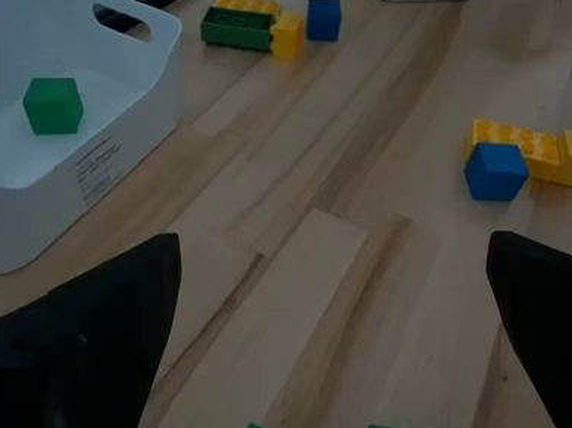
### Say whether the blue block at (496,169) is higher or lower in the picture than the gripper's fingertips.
The blue block at (496,169) is higher in the picture.

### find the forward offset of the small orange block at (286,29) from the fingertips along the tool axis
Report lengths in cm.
Something like 35.3 centimeters.

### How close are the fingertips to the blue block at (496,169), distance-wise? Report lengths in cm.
About 25.3 centimeters straight-line.

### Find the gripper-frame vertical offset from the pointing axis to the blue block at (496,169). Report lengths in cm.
Move 5.4 centimeters down.

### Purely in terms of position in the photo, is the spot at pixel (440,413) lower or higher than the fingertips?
In the photo, the spot at pixel (440,413) appears lower than the fingertips.

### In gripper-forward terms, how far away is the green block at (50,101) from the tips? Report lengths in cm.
23.6 centimeters forward.

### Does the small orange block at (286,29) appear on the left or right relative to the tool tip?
That's left.

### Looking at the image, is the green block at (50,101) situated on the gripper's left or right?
For the green block at (50,101), it's left.

